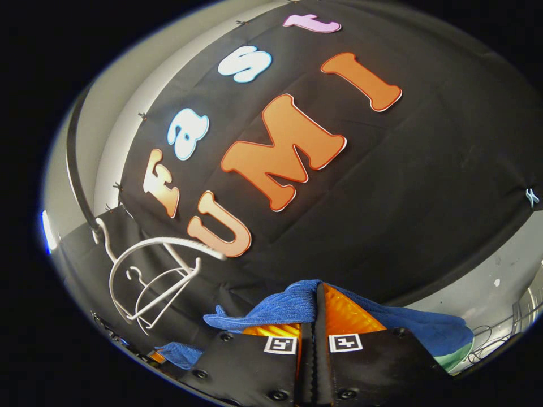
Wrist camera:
Distance of the blue garment at (x=284, y=302) from the lens? No need to be exact. Tell me briefly. Approximately 11 centimeters.
Answer this for the image: the point at (x=233, y=282) closer to the camera than the point at (x=305, y=187)? No
Could you check which is nearer to the camera, the point at (x=378, y=180) or the point at (x=244, y=159)? Tell me briefly. Pretty sure it's the point at (x=378, y=180).
The point at (x=335, y=341) closer than 3 centimeters to the lens? No
Report the point-to-point distance between the blue garment at (x=284, y=302) and the point at (x=378, y=180). No need to be exact. Tell me briefly. My estimate is 56 centimeters.
how about the point at (x=411, y=134), is it farther than 90 centimeters from the camera No
How far from the camera would you say the point at (x=276, y=98) is? No need to be exact. Tell me briefly. About 53 centimeters.
How distant is the point at (x=244, y=159) from the point at (x=276, y=98)? No need to be exact. Tell me briefly. About 27 centimeters apart.
